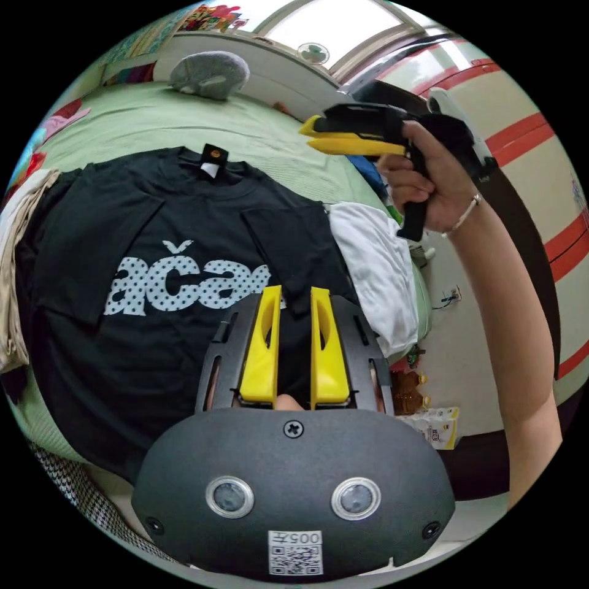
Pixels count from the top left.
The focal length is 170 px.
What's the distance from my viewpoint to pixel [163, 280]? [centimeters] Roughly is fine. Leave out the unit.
19
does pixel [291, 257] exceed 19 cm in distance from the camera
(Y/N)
Y
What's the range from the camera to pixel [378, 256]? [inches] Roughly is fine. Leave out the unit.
14
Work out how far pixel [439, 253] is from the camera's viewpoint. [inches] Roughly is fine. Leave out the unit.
34
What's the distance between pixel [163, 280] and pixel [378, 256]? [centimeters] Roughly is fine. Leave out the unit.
41
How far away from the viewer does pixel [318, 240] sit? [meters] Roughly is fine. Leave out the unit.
0.37
